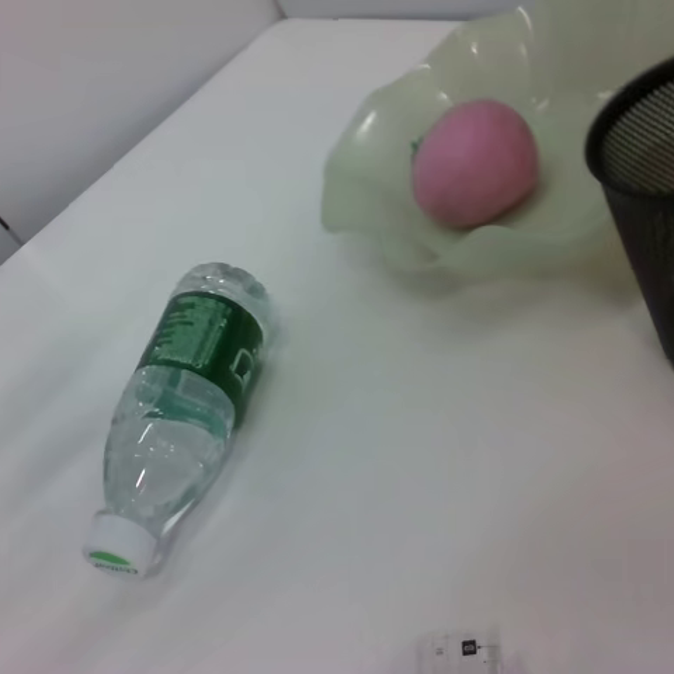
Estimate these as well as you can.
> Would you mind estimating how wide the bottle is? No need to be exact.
roughly 59 millimetres
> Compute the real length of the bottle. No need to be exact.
roughly 178 millimetres
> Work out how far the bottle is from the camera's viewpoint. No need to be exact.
roughly 422 millimetres
